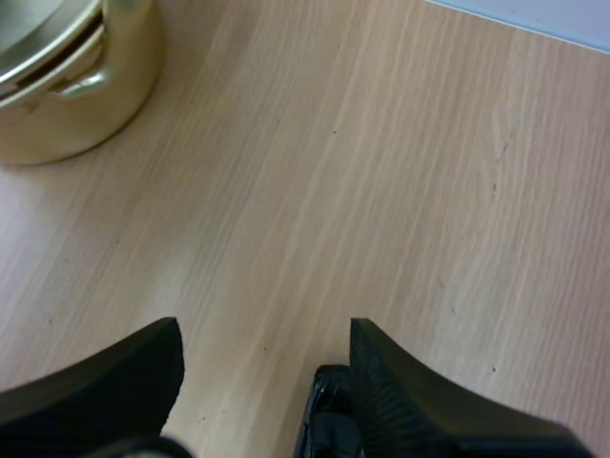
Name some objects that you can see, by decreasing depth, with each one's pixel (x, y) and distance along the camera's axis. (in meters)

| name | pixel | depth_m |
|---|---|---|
| black plastic object | [329, 428] | 0.145 |
| gold metal pot | [72, 72] | 0.129 |
| black plastic object | [130, 388] | 0.091 |
| black plastic object | [402, 407] | 0.074 |

